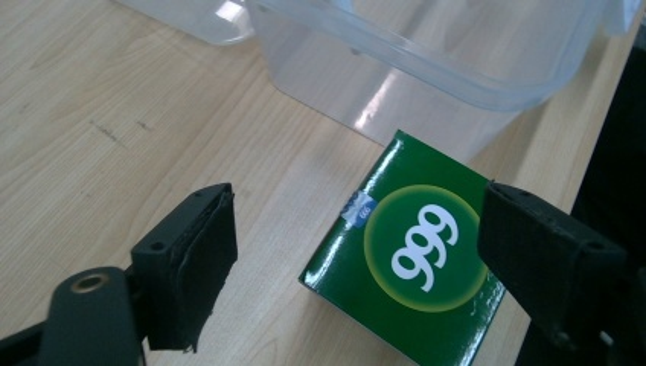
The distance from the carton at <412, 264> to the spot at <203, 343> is 14 centimeters.
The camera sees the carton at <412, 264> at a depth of 14 centimeters.
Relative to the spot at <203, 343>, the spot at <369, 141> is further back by 4 centimeters.
